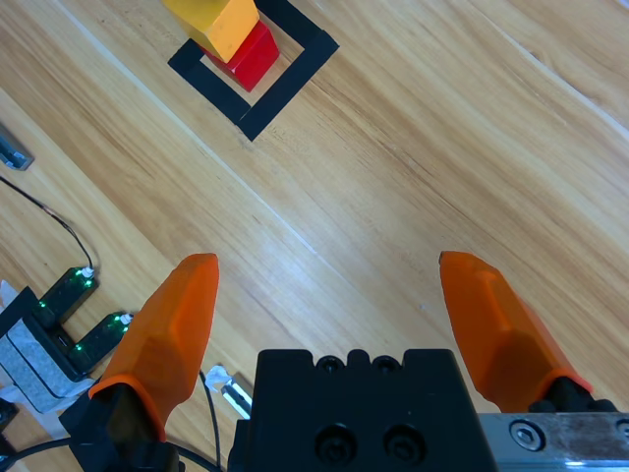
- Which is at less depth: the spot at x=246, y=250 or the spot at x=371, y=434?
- Checking the spot at x=246, y=250 against the spot at x=371, y=434, the one with less depth is the spot at x=371, y=434.
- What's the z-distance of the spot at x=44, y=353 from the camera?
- Along the camera's viewing axis, the spot at x=44, y=353 is 12.3 inches out.
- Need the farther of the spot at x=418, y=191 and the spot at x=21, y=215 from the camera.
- Between the spot at x=21, y=215 and the spot at x=418, y=191, the one that lies farther from the camera is the spot at x=21, y=215.
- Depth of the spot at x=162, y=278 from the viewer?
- In this image, the depth of the spot at x=162, y=278 is roughly 12.6 inches.
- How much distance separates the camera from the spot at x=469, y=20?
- From the lens, the spot at x=469, y=20 is about 11.4 inches away.
